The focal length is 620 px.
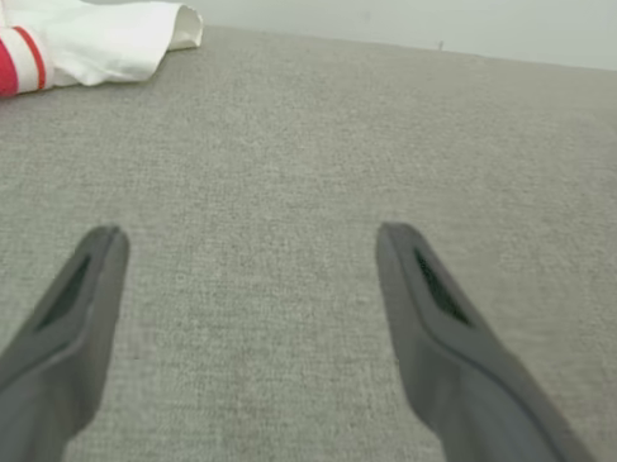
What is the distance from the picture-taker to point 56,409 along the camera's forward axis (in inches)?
2.94

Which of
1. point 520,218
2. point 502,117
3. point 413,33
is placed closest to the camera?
point 520,218

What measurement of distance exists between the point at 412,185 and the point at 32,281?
0.500 feet

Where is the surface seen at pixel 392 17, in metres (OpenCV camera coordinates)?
(0.088, -0.227, 0.663)

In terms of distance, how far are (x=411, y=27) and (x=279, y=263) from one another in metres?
0.522

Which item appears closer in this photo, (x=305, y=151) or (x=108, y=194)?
(x=108, y=194)

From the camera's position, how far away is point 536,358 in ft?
0.700

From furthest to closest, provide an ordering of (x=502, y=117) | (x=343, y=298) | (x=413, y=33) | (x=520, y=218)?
(x=413, y=33) → (x=502, y=117) → (x=520, y=218) → (x=343, y=298)

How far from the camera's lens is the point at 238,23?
0.645 metres

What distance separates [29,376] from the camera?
0.071 meters

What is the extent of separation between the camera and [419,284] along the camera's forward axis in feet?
0.304

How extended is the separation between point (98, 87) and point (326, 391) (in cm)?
18.0

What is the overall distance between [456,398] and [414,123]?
0.243 meters

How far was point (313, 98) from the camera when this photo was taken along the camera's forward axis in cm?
31.6

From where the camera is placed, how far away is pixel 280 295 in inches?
8.25

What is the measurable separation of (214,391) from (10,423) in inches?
4.63

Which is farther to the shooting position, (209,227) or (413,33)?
(413,33)

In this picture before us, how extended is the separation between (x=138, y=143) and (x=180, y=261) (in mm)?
70

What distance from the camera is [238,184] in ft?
0.811

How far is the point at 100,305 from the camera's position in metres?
0.085

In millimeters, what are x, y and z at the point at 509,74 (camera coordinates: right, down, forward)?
(124, -98, 401)

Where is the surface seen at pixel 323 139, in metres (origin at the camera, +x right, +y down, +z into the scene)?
(0.006, -0.041, 0.283)
